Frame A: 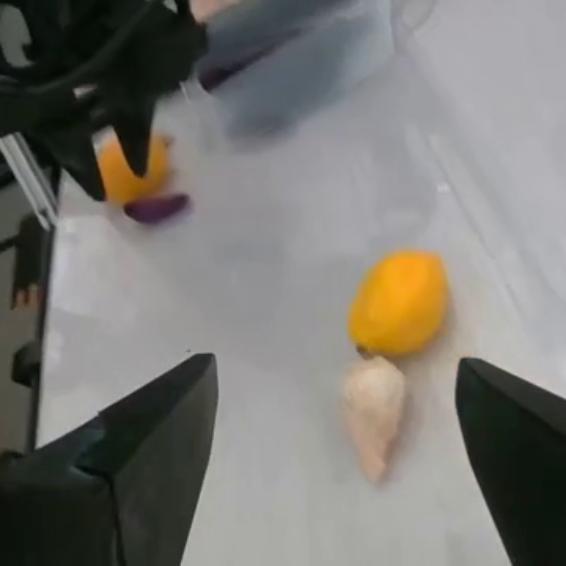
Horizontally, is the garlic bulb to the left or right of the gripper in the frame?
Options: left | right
right
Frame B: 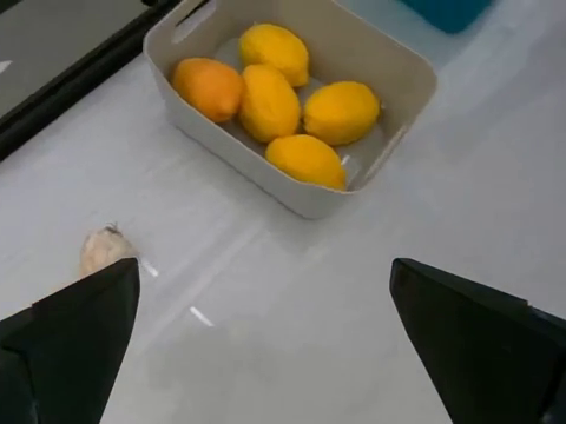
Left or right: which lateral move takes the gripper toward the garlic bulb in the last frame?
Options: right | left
left
